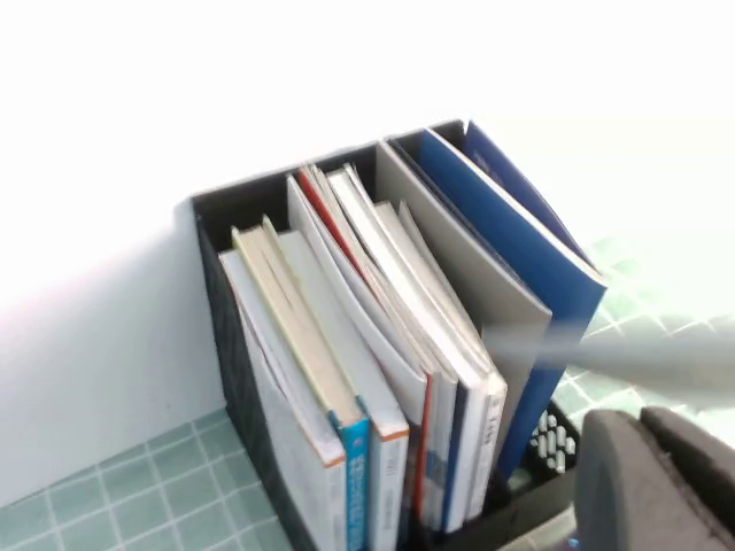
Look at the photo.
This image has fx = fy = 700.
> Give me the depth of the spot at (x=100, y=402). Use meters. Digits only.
0.652
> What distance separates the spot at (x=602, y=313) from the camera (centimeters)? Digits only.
85.3
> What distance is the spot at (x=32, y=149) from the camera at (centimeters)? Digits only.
45.4
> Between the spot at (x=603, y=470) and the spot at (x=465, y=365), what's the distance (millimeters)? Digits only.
320
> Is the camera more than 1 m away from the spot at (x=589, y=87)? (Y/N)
N
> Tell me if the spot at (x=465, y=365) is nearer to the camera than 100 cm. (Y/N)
Y
